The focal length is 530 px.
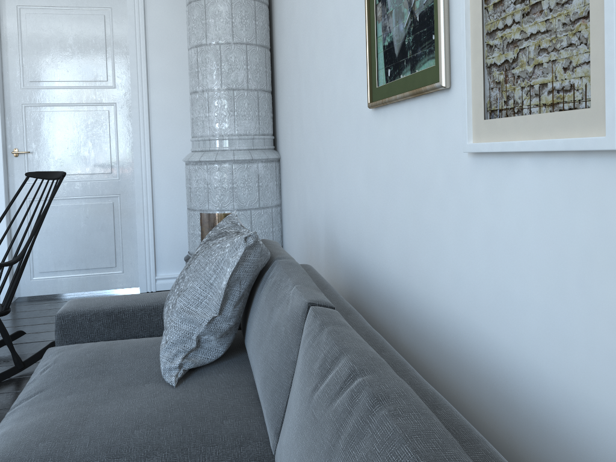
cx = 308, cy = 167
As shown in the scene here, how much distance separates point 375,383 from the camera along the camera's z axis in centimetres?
83

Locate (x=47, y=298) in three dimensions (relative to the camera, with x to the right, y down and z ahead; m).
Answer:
(-2.00, 1.00, 4.06)

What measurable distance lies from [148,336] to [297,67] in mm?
1696

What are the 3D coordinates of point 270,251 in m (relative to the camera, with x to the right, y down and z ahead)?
(-0.14, 0.31, 1.94)

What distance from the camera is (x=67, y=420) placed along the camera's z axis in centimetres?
140

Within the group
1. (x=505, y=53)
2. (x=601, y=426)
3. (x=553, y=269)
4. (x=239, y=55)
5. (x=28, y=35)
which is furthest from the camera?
(x=28, y=35)

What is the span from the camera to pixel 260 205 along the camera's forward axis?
3675 mm

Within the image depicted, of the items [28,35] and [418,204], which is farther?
[28,35]

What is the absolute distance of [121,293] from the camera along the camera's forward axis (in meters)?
4.13

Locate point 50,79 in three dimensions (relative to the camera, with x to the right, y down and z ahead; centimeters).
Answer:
(-196, -68, 404)

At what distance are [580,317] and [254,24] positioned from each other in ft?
10.5

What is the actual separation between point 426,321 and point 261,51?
271cm

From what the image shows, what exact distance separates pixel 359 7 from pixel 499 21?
3.06 feet

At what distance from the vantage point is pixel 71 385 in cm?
164

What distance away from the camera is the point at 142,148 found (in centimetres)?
411

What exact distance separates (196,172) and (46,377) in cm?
205

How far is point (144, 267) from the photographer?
4.14 metres

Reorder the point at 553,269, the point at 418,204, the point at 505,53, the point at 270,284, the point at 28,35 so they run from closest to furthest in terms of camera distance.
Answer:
the point at 553,269 → the point at 505,53 → the point at 418,204 → the point at 270,284 → the point at 28,35

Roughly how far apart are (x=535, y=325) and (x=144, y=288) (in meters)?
3.66

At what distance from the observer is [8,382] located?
2.57 m

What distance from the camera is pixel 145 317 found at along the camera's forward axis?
2.10m

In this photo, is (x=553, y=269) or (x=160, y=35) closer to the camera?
(x=553, y=269)

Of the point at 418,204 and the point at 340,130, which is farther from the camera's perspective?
the point at 340,130
